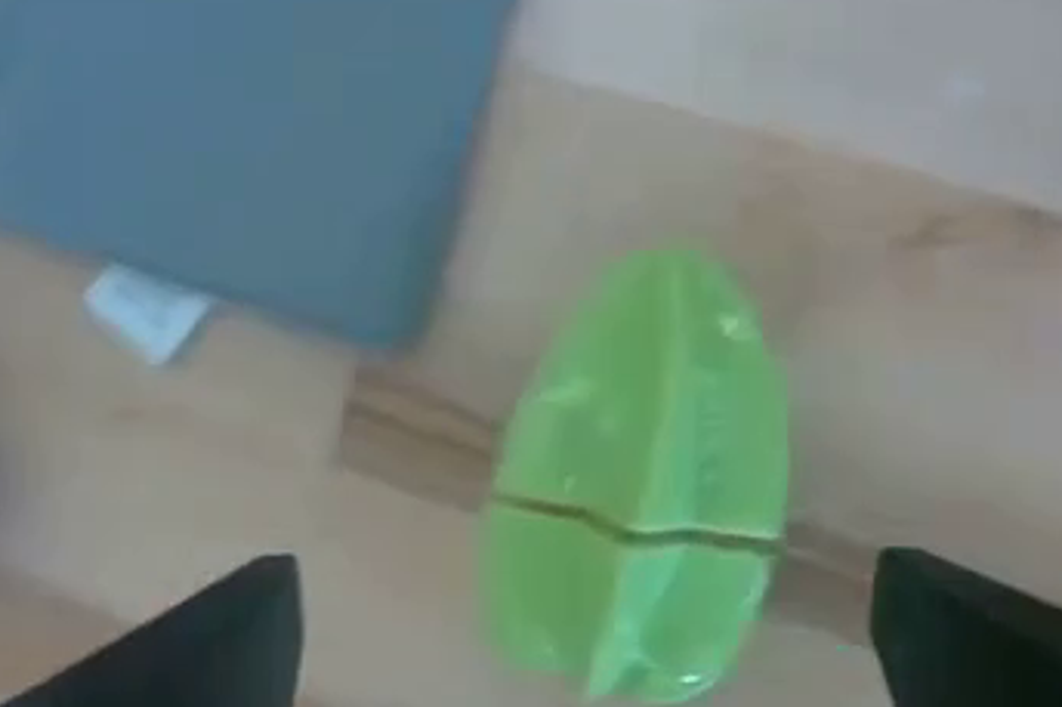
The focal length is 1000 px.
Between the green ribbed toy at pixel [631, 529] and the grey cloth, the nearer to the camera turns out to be the green ribbed toy.
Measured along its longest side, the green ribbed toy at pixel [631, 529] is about 8 centimeters.
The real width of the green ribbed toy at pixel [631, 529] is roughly 5 centimeters.
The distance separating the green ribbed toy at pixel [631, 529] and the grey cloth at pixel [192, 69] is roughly 12 centimeters.
